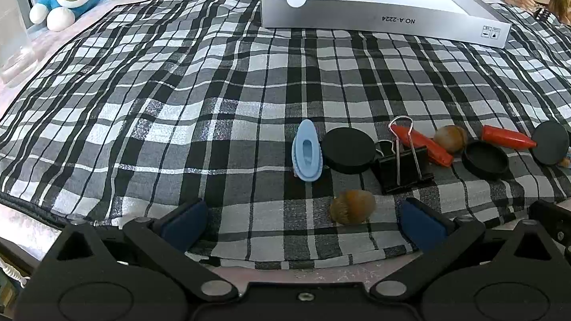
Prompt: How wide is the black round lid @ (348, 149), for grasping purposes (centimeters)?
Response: 3.2

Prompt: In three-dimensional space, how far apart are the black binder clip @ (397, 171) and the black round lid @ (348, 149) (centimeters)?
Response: 3.1

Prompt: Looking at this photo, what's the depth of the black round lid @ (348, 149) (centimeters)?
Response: 17.0

